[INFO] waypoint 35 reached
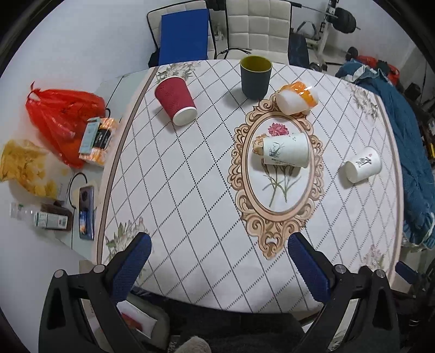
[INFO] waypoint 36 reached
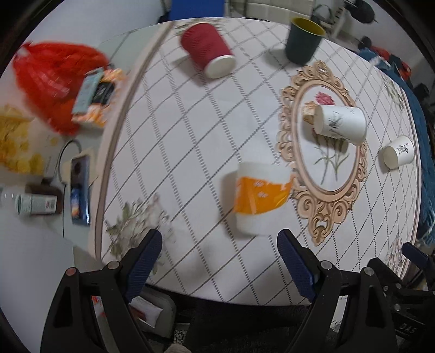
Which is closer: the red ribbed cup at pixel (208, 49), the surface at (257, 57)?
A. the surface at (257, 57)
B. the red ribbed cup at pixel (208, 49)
B
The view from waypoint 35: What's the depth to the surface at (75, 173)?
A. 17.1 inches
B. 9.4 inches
A
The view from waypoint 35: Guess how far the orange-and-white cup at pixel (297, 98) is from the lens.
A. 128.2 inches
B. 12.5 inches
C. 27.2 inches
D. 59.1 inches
B
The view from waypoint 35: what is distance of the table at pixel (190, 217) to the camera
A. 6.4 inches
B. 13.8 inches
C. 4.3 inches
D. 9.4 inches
B
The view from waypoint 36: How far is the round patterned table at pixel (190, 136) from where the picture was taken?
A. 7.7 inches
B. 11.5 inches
B
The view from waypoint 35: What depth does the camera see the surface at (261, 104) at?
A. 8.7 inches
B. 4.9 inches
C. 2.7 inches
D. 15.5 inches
D
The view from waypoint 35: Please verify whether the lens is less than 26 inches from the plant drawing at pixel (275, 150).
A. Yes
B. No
A
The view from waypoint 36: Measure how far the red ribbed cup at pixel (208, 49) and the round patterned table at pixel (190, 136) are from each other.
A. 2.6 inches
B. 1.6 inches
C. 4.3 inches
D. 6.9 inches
D
